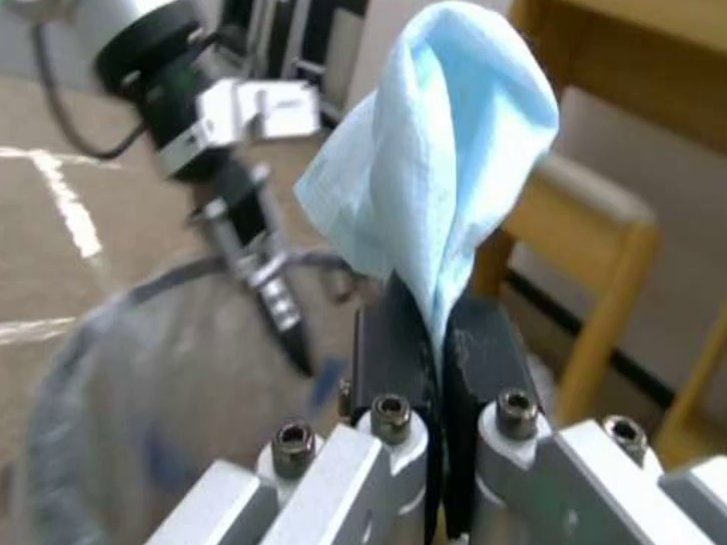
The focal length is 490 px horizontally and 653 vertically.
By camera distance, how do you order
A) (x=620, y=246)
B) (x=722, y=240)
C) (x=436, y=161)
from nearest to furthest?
1. (x=436, y=161)
2. (x=620, y=246)
3. (x=722, y=240)

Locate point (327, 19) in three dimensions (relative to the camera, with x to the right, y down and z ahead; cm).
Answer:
(-19.7, -109.4, 286.2)

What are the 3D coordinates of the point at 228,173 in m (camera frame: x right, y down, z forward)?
(-0.085, -0.047, 0.319)

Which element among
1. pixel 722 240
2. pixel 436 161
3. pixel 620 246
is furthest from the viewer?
pixel 722 240

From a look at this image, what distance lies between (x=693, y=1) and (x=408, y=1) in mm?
1336

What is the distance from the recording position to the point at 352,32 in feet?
9.06

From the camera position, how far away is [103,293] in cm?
88.0

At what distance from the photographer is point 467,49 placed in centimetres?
11.9

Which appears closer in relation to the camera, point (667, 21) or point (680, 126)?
point (667, 21)

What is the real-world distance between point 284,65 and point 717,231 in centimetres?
212.7

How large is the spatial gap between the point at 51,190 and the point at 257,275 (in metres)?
1.02

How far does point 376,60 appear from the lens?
229.4 cm

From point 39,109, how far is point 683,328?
1.98 m

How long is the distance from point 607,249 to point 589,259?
0.04 m

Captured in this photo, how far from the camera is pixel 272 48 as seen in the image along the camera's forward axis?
2.69m

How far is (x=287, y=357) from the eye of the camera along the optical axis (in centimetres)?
32.9

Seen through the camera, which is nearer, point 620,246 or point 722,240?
point 620,246

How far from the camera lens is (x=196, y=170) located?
1.027 feet

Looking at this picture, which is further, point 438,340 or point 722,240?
point 722,240

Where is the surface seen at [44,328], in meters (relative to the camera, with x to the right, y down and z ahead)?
(-0.490, 0.065, 0.766)

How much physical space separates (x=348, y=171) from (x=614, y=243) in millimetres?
974

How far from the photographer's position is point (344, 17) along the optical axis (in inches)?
110.97

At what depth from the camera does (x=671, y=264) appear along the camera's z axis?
1.44m
